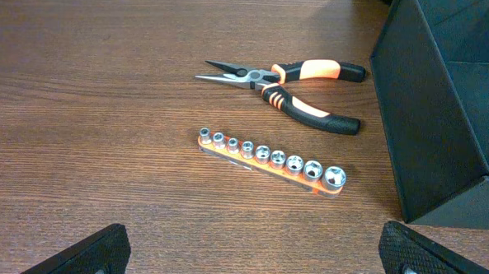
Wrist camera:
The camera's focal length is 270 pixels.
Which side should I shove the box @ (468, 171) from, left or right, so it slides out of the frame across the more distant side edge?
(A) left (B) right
(B) right
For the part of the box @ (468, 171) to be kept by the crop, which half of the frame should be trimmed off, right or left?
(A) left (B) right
(A) left
